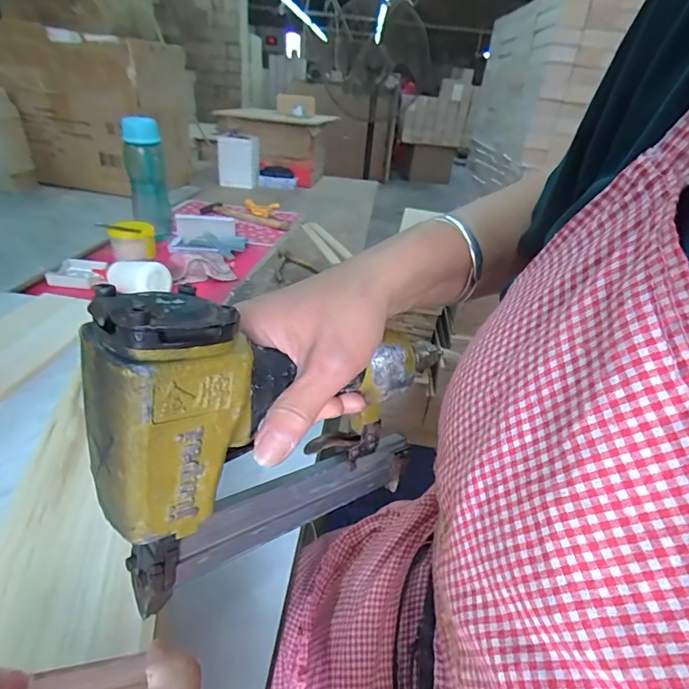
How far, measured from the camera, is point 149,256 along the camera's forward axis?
85.8 centimetres

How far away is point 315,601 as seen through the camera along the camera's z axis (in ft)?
1.272

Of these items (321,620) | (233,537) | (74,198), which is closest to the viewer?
(233,537)

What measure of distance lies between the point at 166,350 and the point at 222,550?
0.443 ft

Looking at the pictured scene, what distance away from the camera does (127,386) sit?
0.160m

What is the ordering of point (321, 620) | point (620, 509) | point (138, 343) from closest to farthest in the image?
point (620, 509) → point (138, 343) → point (321, 620)

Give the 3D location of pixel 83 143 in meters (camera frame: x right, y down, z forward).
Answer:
(-0.650, -0.502, 1.101)

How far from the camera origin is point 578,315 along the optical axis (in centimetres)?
14.6

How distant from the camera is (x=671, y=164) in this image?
0.485 feet

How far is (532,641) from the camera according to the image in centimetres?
12.4

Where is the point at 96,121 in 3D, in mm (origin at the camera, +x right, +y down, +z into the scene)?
(-605, -545, 1078)

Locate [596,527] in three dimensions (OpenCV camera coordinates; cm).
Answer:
(6.6, 4.8, 11.6)

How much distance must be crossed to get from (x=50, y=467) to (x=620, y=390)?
1.171 feet

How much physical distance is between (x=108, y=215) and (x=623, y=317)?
1199 mm

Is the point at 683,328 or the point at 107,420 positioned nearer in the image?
the point at 683,328

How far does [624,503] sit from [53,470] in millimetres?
350

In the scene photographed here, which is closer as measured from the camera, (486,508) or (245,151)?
(486,508)

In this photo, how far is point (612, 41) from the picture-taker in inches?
63.80

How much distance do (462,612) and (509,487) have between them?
0.150 feet

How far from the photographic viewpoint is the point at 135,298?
17.8cm

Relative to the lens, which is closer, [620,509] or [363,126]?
[620,509]

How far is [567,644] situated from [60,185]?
141.9 cm

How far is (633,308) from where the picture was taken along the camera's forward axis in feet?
0.420
